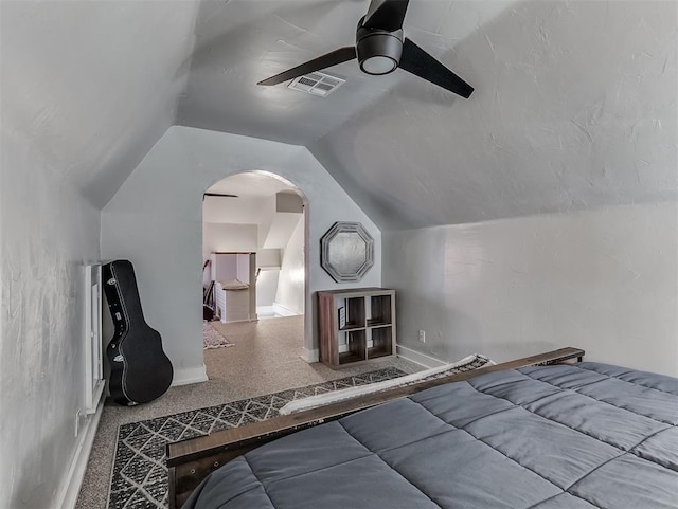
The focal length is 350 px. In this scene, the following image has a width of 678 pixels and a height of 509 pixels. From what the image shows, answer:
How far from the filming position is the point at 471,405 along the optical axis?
1304 millimetres

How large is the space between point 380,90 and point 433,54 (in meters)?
0.53

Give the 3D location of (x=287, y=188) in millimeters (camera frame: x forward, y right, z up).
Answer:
(5766, -843, 1078)

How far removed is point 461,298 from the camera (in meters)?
3.29

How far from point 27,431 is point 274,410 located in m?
1.80

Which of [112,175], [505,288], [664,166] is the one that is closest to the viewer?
[664,166]

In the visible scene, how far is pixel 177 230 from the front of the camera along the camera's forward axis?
3.22m

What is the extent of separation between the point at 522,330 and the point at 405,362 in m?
1.42

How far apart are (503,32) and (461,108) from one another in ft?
1.82

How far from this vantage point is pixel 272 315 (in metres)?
6.99

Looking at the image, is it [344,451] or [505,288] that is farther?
[505,288]

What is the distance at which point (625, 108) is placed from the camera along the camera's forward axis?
5.64 feet

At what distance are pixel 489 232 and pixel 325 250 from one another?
168 centimetres

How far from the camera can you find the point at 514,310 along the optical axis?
2828 mm

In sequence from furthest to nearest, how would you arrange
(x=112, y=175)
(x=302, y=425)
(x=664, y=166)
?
(x=112, y=175) > (x=664, y=166) > (x=302, y=425)

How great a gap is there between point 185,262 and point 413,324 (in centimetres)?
241

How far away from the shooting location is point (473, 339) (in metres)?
3.17

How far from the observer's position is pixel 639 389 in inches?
58.4

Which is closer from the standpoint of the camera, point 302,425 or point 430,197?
point 302,425

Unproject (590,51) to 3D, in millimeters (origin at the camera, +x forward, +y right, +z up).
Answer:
(1604, 1149, 929)

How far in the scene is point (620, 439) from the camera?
1.08 meters

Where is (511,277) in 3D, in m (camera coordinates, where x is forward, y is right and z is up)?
(2.85, 1.40, -0.19)

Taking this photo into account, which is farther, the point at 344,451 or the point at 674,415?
the point at 674,415
